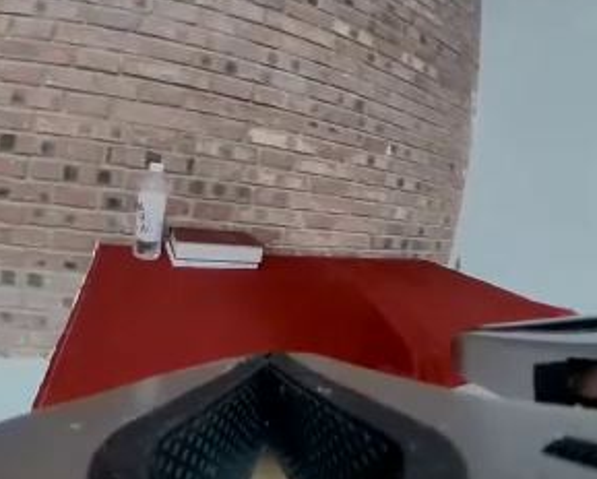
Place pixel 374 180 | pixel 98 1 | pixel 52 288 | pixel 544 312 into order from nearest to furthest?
pixel 98 1, pixel 52 288, pixel 544 312, pixel 374 180

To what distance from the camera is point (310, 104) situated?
0.903 m

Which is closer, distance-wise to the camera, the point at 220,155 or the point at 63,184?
the point at 63,184

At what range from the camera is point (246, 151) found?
84.6 centimetres

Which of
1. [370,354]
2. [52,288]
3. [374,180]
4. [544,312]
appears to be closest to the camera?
[370,354]

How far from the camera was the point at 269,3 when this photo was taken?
0.757 m

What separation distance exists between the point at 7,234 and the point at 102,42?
1.792 feet

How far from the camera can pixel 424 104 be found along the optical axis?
3.723ft

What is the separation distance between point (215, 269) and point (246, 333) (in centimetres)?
28.6

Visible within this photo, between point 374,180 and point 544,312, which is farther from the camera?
point 374,180

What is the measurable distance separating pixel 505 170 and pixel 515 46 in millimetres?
563

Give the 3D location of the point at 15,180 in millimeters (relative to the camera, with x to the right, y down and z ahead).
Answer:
(-684, -129, 576)

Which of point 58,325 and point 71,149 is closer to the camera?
point 71,149

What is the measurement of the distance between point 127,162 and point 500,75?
1.538 metres

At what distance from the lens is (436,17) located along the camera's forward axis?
107.5 centimetres

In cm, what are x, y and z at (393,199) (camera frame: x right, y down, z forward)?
(35.9, -14.7, 116.6)

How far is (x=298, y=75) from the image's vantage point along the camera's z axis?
0.859m

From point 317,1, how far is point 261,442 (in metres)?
1.089

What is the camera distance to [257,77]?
2.632 ft

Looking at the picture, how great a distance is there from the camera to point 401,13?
0.986 meters

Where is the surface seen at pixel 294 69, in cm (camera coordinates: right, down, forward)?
(-0.4, -50.3, 84.8)

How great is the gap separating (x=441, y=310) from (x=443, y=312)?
12mm

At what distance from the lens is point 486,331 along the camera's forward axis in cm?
15.7
